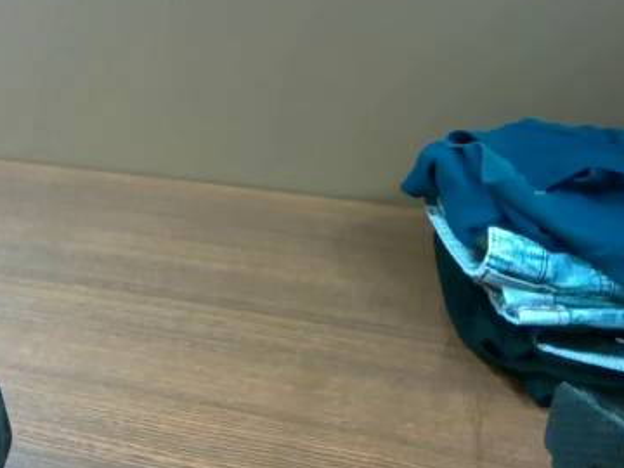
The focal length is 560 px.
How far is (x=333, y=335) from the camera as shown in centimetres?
41.8

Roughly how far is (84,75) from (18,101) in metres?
0.094

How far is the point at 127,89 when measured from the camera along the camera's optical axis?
60.2cm

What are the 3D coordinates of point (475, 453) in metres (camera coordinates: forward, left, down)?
(0.333, -0.094, 0.126)

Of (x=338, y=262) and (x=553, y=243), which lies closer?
(x=553, y=243)

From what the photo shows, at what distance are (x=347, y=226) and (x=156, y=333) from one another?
241 millimetres

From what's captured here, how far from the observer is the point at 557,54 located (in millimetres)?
529

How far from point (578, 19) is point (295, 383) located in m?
0.413

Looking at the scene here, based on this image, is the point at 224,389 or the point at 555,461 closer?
the point at 555,461

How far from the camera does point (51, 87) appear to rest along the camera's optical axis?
61.2 centimetres

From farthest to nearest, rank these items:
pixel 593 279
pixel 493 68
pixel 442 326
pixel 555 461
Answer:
pixel 493 68 > pixel 442 326 > pixel 593 279 > pixel 555 461

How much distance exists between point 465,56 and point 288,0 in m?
0.180

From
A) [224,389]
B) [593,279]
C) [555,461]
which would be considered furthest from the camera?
[593,279]

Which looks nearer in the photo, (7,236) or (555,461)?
(555,461)

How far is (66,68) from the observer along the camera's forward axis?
23.56 inches

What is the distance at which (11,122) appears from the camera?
64.1 centimetres

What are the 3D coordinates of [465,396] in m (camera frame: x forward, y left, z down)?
(0.374, -0.099, 0.105)

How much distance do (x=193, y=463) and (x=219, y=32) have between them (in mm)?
413

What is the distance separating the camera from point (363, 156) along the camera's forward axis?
1.996 ft

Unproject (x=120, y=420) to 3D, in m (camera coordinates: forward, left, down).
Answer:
(0.333, 0.114, 0.110)

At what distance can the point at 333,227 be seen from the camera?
571mm

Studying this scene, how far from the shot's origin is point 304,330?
0.422 m

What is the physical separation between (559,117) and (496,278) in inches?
9.79
